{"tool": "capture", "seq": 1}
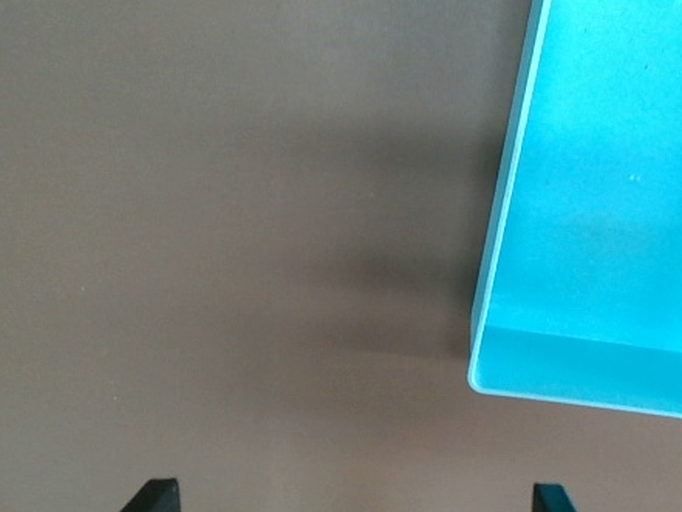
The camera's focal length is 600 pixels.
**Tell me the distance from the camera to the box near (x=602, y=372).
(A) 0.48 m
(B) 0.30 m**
A

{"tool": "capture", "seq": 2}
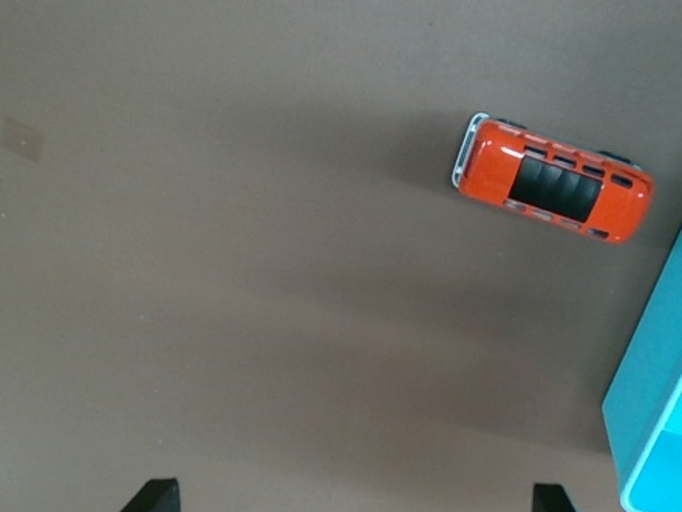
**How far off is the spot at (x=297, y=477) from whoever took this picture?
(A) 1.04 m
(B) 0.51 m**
B

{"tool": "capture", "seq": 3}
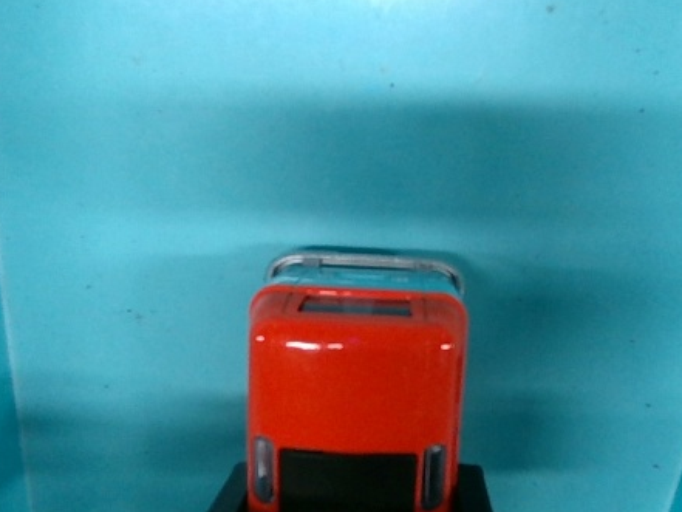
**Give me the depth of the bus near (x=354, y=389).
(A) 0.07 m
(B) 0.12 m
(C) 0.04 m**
B

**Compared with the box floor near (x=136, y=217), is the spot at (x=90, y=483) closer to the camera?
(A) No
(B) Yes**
A

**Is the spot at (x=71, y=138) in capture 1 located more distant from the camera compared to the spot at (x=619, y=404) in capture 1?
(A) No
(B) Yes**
B

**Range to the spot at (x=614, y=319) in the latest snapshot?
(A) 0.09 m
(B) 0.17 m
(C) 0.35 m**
B

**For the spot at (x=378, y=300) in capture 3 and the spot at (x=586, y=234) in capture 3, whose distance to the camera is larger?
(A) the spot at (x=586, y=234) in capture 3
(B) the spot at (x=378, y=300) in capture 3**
A

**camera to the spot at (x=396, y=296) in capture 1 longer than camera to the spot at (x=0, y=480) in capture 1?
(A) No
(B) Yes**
A

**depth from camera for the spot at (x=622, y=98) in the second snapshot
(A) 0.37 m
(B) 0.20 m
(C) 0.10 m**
A

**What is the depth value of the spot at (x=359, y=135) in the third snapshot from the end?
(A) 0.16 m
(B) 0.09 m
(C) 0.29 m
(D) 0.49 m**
D

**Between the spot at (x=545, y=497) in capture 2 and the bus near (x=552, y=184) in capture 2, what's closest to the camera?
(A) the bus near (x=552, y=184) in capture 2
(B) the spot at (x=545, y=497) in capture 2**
B

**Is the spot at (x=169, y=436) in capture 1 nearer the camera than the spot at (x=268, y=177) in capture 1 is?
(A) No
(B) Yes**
A

